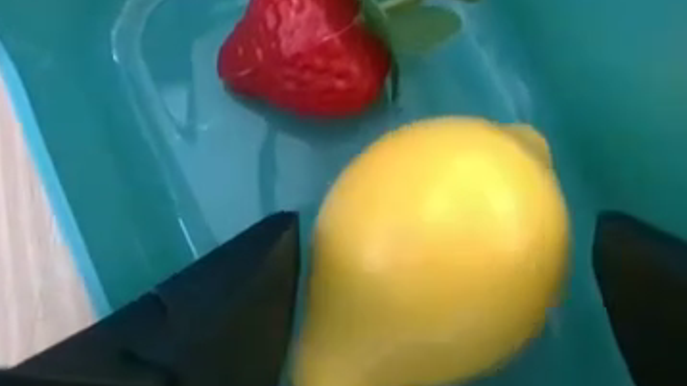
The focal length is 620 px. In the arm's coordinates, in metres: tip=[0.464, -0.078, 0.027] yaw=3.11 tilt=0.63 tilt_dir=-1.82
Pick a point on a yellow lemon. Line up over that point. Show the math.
Yellow lemon: at (440, 256)
Going straight down, the gripper lands at: (454, 245)
Gap right in the image ≈ -0.007 m
Gap up in the image ≈ -0.003 m
Image right, in the arm's axes = (cos(yaw), sin(yaw)) = (cos(3.11), sin(3.11)) = (-1.000, 0.032)
Image up, in the arm's axes = (-sin(yaw), cos(yaw)) = (-0.032, -1.000)
Move = gap right * image right + gap up * image up = -0.007 * (-1.000, 0.032) + (-0.003) * (-0.032, -1.000) = (0.007, 0.003) m
Target = tip + move = (0.464, -0.078) + (0.007, 0.003) = (0.471, -0.075) m
Length of the move = sqrt(0.007^2 + 0.003^2) = 0.008 m
Lined up to begin with (within 0.02 m)? 0.008 < 0.02, so yes
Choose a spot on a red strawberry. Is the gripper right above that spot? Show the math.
Red strawberry: at (306, 37)
Going straight down, the gripper lands at: (454, 245)
Gap right in the image ≈ -0.027 m
Gap up in the image ≈ 0.037 m
Image right, in the arm's axes = (cos(yaw), sin(yaw)) = (cos(3.11), sin(3.11)) = (-1.000, 0.032)
Image up, in the arm's axes = (-sin(yaw), cos(yaw)) = (-0.032, -1.000)
Move = gap right * image right + gap up * image up = -0.027 * (-1.000, 0.032) + 0.037 * (-0.032, -1.000) = (0.026, -0.038) m
Target = tip + move = (0.464, -0.078) + (0.026, -0.038) = (0.490, -0.116) m
Length of the move = sqrt(0.026^2 + (-0.038)^2) = 0.046 m
Lined up (within 0.02 m)? 0.046 >= 0.02, so no
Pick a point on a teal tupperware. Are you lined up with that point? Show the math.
Teal tupperware: at (29, 16)
Going straight down, the gripper lands at: (454, 245)
Gap right in the image ≈ -0.073 m
Gap up in the image ≈ 0.036 m
Image right, in the arm's axes = (cos(yaw), sin(yaw)) = (cos(3.11), sin(3.11)) = (-1.000, 0.032)
Image up, in the arm's axes = (-sin(yaw), cos(yaw)) = (-0.032, -1.000)
Move = gap right * image right + gap up * image up = -0.073 * (-1.000, 0.032) + 0.036 * (-0.032, -1.000) = (0.072, -0.038) m
Target = tip + move = (0.464, -0.078) + (0.072, -0.038) = (0.536, -0.116) m
Length of the move = sqrt(0.072^2 + (-0.038)^2) = 0.081 m
Lined up (within 0.02 m)? 0.081 >= 0.02, so no
